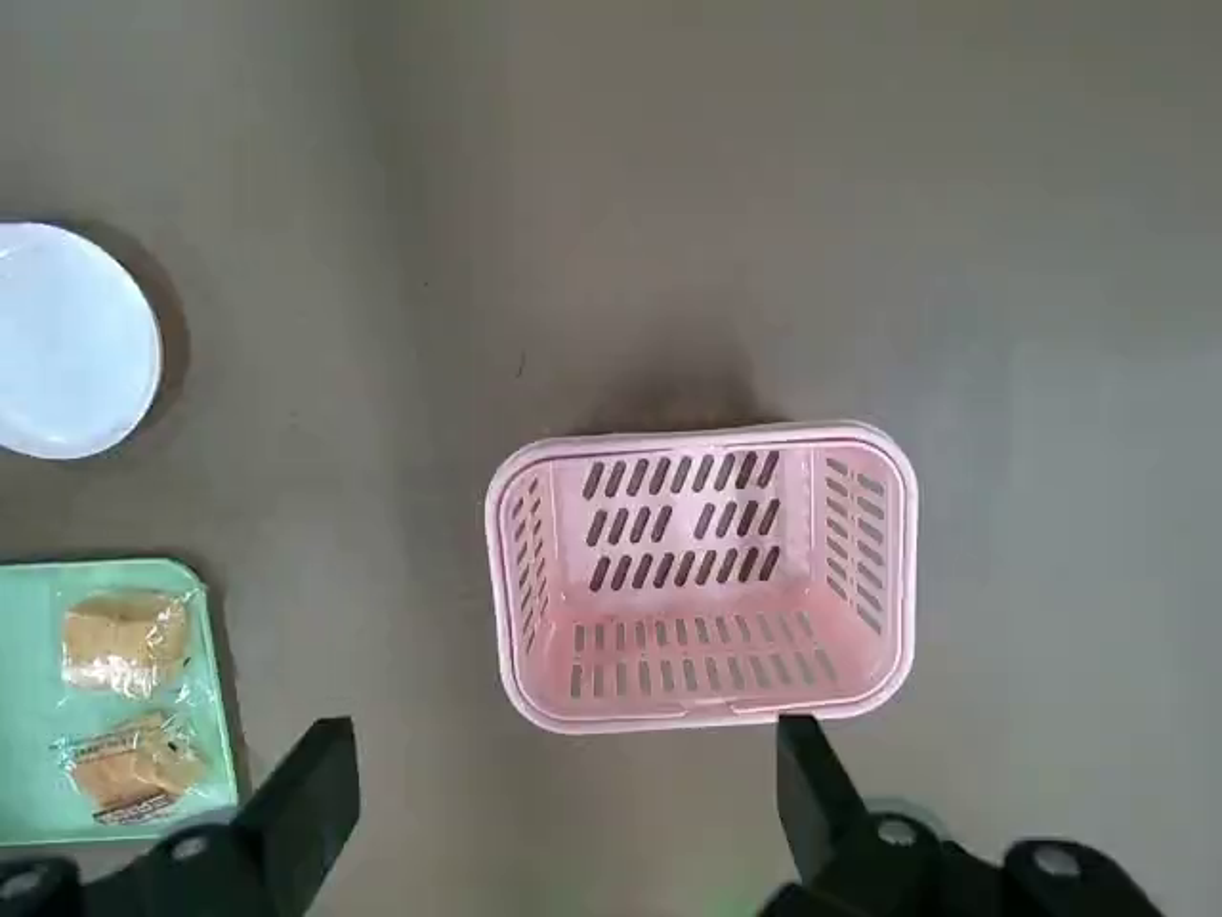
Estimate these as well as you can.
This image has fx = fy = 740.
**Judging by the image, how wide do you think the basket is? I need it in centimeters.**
26.8 cm.

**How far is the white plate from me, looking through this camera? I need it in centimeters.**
58.3 cm.

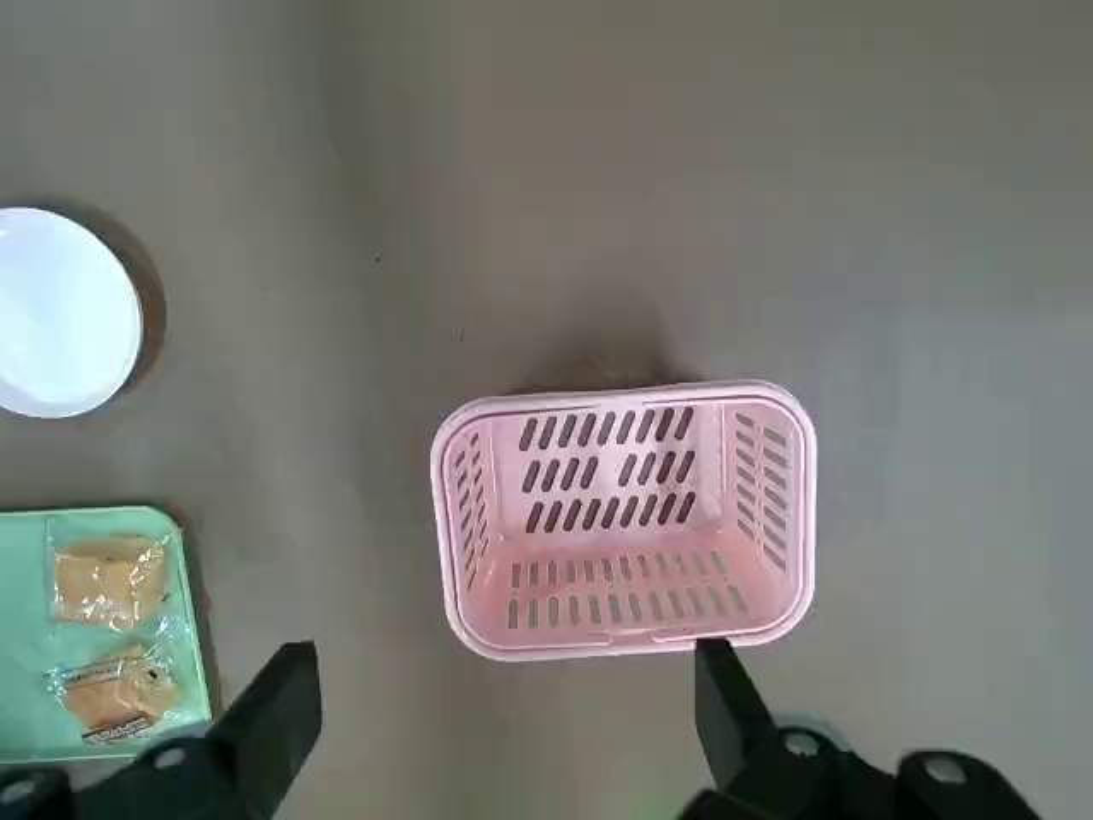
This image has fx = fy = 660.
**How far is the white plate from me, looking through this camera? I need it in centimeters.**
58.6 cm.

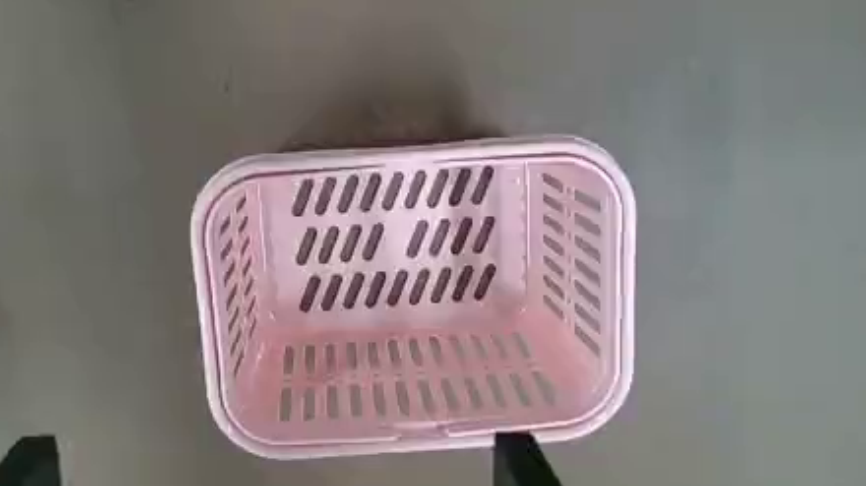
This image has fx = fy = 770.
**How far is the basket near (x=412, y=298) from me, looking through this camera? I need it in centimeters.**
62.7 cm.

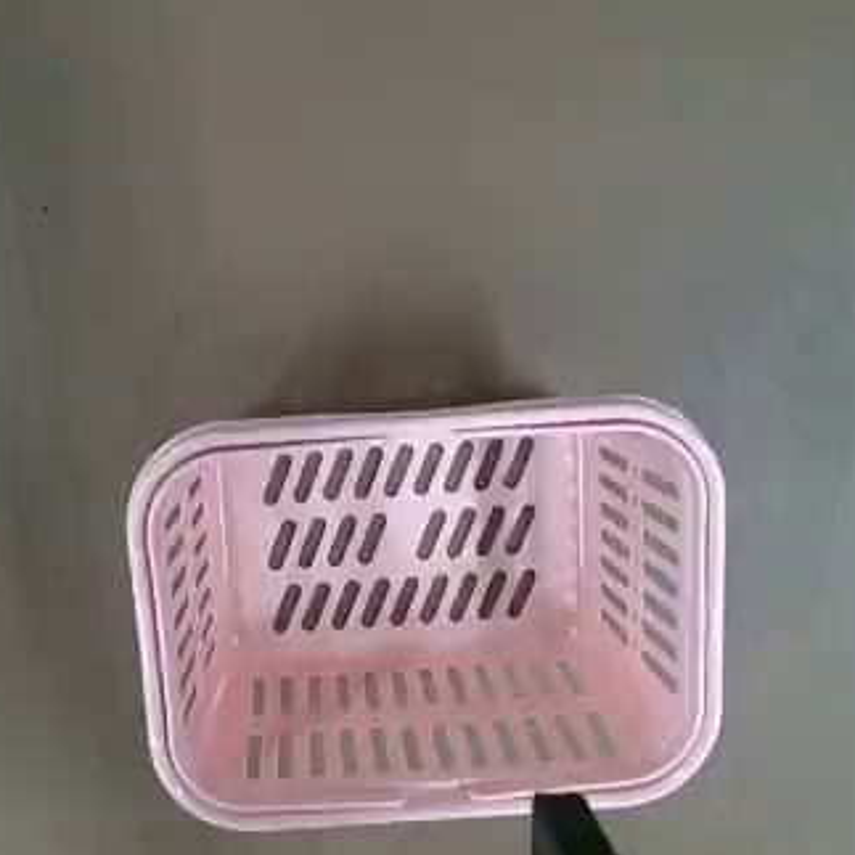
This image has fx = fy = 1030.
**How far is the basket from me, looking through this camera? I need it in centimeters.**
62.7 cm.

